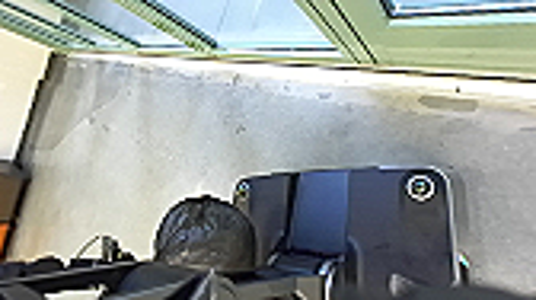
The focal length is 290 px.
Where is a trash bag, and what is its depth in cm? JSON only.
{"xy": [205, 234], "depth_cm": 62.9}
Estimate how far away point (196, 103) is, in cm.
164.4
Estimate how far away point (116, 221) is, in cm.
193.1
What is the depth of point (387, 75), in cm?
99.7
